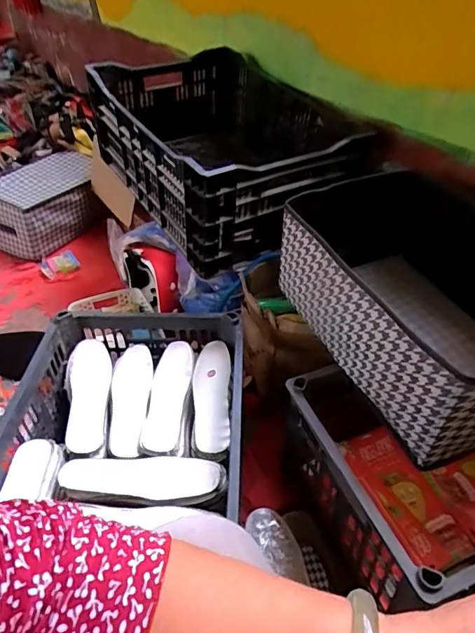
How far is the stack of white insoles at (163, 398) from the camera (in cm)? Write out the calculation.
Opposite edges: (173, 342), (160, 454)
Actual span ≈ 19.2 cm
Span in the image = √((173 - 160)² + (454 - 342)²) = 113 px
Focal length ≈ 470 px
Depth = focal length · actual span / span in the image = 470 · 19.2 / 113 = 79.9 cm
